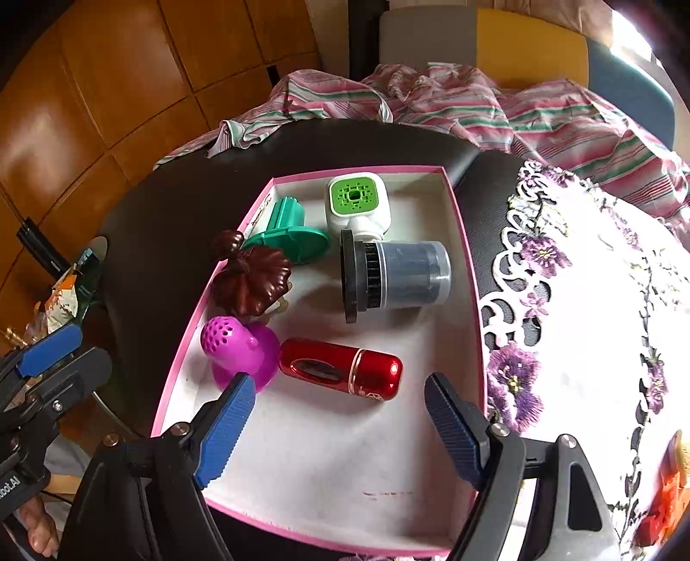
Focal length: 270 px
Give your best guess for how wide the red metallic capsule-shaped case is. Give it in millimetres. Digits only. Answer: 24
Of the red metallic capsule-shaped case and the striped blanket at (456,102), which one is farther from the camera? Answer: striped blanket
